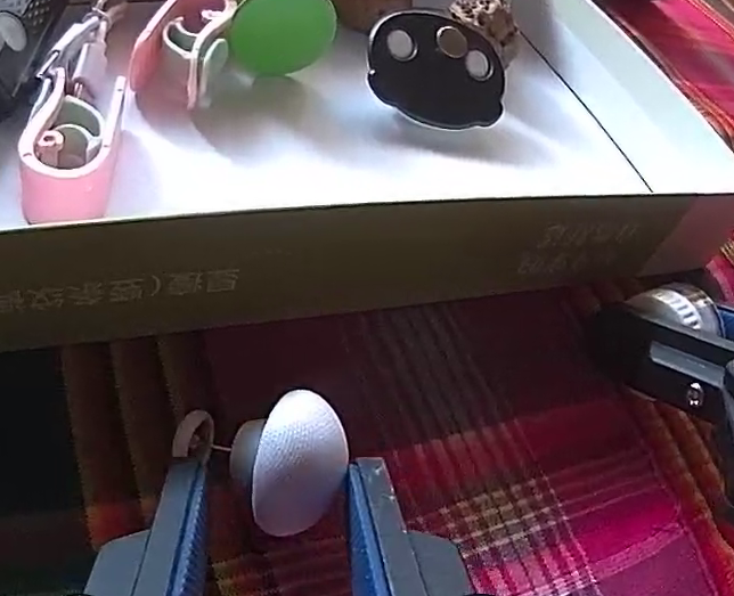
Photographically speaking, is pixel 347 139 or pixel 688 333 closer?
pixel 688 333

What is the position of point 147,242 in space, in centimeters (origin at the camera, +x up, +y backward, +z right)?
(1.0, -11.8, -3.8)

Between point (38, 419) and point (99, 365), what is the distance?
18 millimetres

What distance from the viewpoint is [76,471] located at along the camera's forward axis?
0.12 meters

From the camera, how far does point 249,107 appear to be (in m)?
0.20

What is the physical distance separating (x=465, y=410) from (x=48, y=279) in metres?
0.09

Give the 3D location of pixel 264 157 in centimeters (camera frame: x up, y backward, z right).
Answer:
(3.8, -18.7, -2.7)

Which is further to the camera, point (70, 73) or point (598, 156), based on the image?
point (598, 156)

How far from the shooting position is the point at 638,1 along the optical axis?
14.58 inches

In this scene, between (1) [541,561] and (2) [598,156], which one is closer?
(1) [541,561]

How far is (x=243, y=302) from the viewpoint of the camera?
0.465 ft

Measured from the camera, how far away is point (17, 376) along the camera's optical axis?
129mm

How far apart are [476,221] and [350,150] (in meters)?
0.07

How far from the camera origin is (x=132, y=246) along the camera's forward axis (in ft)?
0.39

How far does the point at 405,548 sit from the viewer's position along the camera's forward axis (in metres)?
0.09

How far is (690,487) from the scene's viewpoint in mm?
160

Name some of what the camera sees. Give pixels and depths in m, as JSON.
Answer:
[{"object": "box", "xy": [277, 269], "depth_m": 0.137}, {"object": "grey knob", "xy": [291, 457], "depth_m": 0.111}]

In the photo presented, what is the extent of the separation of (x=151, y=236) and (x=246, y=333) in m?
0.04
